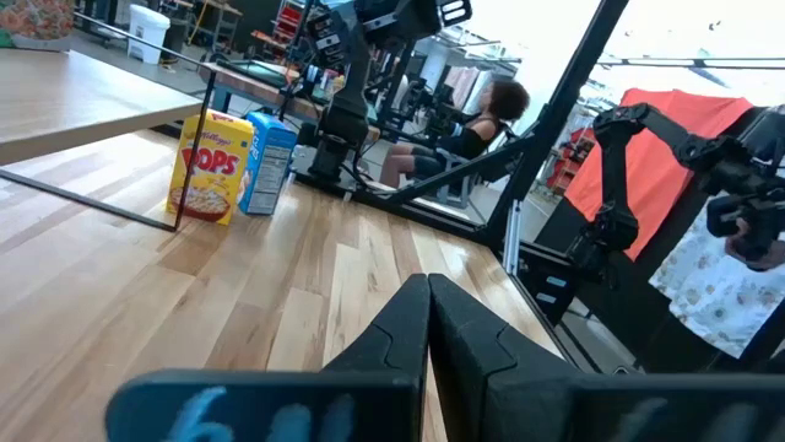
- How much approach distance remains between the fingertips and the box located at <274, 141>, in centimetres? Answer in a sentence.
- Counting only the direction the gripper points, the box located at <274, 141> is ahead of the jaw tips by 41.6 centimetres.
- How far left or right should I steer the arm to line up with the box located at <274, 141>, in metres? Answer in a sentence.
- The lateral offset of the box located at <274, 141> from the gripper fingertips is 0.167 metres to the left.
